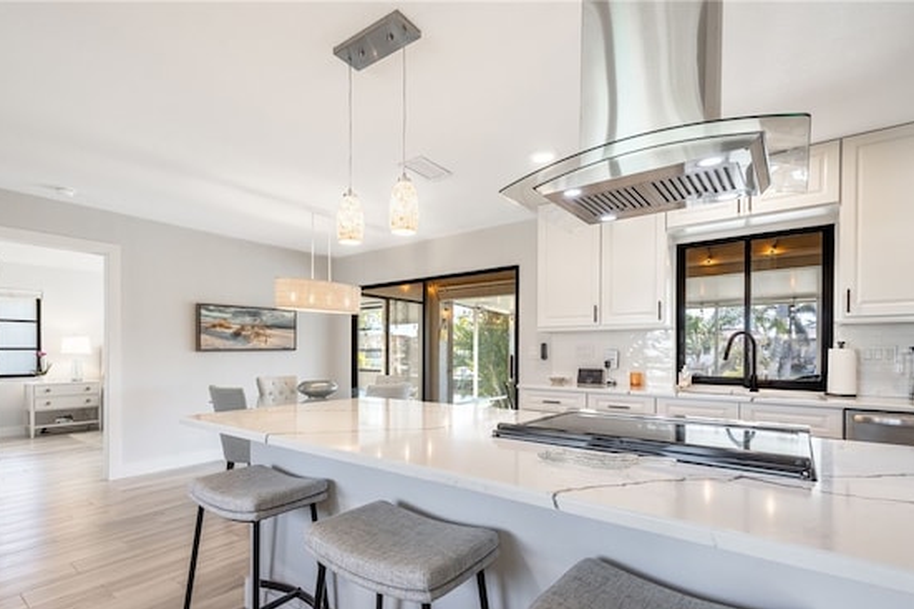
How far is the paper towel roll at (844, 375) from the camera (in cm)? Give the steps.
Opposite edges: (844, 347), (841, 396)
Physical size: about 29.6 cm
Size in pixels = sqrt((844 - 841)^2 + (396 - 347)^2) = 49 px
Focal length: about 460 px
Distance from the camera = focal length * physical size / size in pixels = 460 * 29.6 / 49 = 277.9 cm
